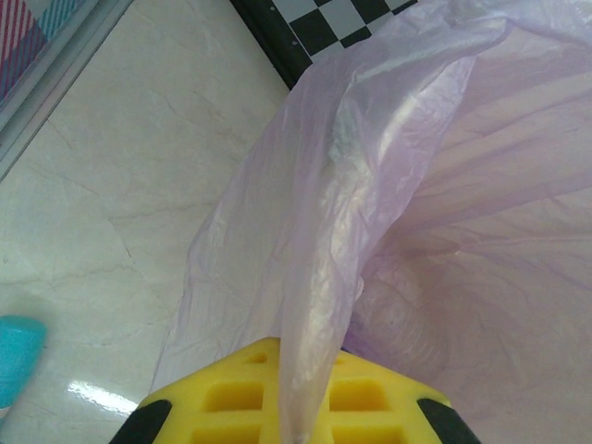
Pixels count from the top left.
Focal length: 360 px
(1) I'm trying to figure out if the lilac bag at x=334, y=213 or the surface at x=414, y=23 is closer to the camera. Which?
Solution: the lilac bag at x=334, y=213
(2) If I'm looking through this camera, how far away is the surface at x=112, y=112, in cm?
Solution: 34.5 cm
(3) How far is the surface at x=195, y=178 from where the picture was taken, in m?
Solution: 0.363 m
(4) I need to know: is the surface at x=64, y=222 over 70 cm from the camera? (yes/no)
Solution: no
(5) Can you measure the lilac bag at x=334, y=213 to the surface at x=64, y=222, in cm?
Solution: 33.0 cm
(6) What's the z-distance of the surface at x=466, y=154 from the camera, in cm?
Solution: 20.3 cm
